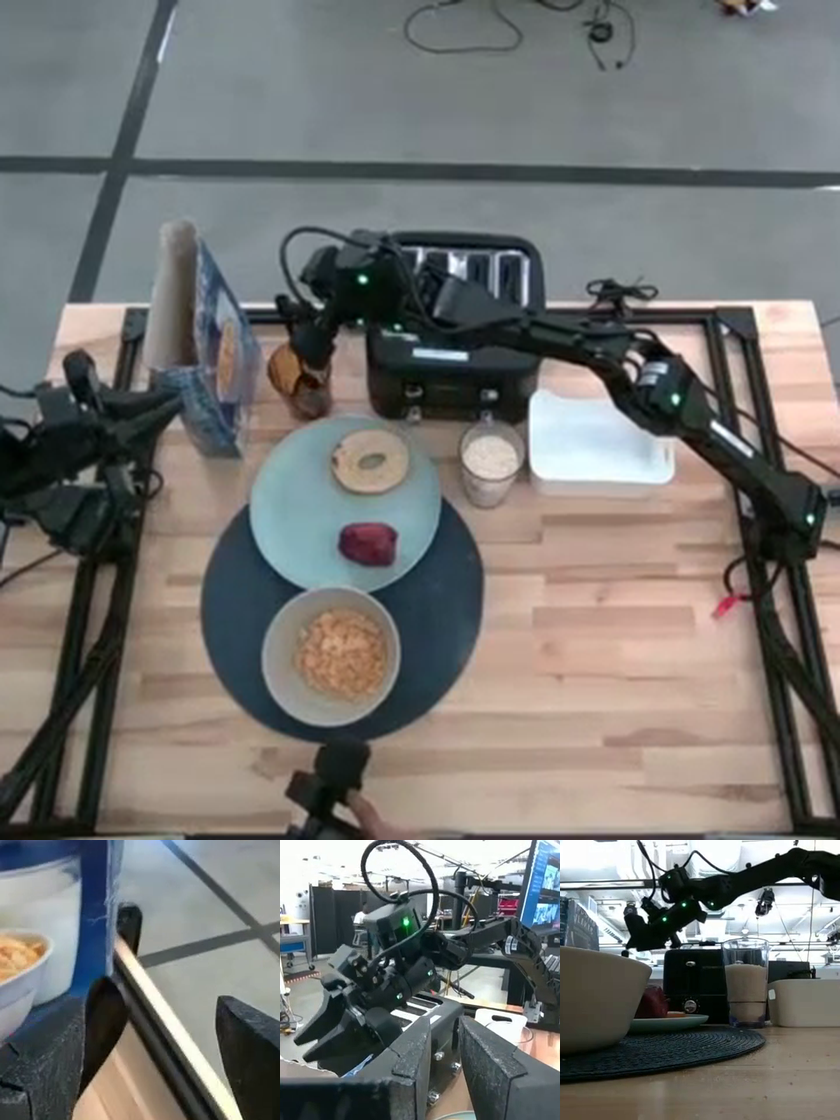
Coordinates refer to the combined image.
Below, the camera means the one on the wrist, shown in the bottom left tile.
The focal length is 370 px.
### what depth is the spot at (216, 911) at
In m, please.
1.858 metres

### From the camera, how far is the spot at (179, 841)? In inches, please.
91.0 inches

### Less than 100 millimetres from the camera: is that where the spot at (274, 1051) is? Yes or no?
Yes

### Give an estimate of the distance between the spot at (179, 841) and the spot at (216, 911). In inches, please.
28.0 inches

